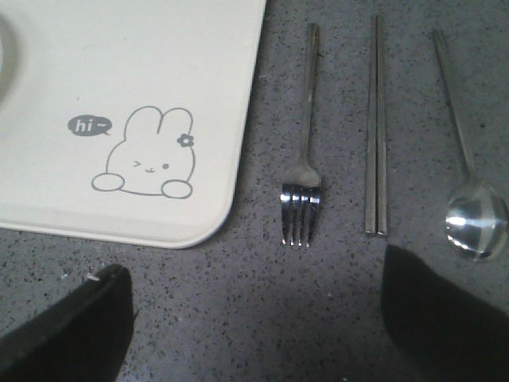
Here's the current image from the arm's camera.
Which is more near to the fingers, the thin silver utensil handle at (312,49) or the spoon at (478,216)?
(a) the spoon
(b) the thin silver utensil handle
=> (a) the spoon
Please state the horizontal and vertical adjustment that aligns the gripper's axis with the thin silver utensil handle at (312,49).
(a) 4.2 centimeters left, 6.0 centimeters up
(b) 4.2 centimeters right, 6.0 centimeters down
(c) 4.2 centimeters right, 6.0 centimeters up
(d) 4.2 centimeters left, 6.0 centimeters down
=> (c) 4.2 centimeters right, 6.0 centimeters up
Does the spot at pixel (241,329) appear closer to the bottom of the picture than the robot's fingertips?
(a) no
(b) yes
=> (b) yes
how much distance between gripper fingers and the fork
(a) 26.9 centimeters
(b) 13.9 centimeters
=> (b) 13.9 centimeters
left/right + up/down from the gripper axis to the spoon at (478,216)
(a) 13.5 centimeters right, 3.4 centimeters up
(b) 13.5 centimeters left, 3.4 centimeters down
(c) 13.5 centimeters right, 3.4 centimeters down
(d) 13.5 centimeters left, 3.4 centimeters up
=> (c) 13.5 centimeters right, 3.4 centimeters down
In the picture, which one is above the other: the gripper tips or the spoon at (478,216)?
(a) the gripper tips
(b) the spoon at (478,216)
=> (b) the spoon at (478,216)
